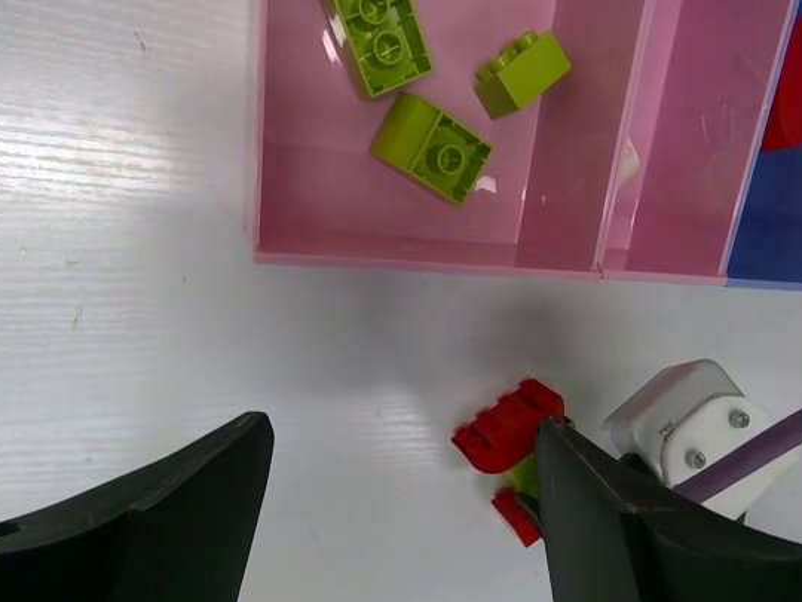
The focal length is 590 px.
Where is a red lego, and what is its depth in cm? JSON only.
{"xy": [496, 442], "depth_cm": 32.3}
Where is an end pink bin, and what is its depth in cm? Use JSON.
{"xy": [675, 75], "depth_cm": 31.0}
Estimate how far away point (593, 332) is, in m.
0.358
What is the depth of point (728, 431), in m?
0.179
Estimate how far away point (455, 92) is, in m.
0.282
